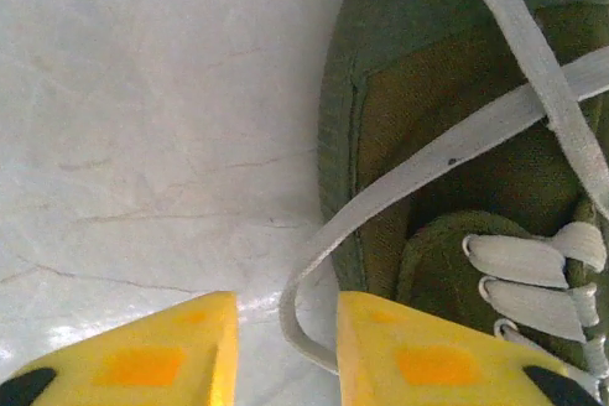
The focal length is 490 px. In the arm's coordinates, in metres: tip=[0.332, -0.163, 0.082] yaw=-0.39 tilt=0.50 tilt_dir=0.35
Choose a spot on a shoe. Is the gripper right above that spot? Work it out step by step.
Shoe: at (452, 83)
Going straight down, the gripper lands at: (211, 225)
Error right in the picture: about 0.057 m
Error up in the picture: about 0.044 m
Picture right, in the arm's axes = (cos(yaw), sin(yaw)) = (cos(-0.39), sin(-0.39)) = (0.925, -0.380)
Picture up, in the arm's axes = (-sin(yaw), cos(yaw)) = (0.380, 0.925)
Move = error right * picture right + error up * picture up = 0.057 * (0.925, -0.380) + 0.044 * (0.380, 0.925) = (0.069, 0.019) m
Target = tip + move = (0.332, -0.163) + (0.069, 0.019) = (0.401, -0.144) m
Distance to move = sqrt(0.069^2 + 0.019^2) = 0.072 m
Lined up (within 0.02 m)? 0.072 >= 0.02, so no
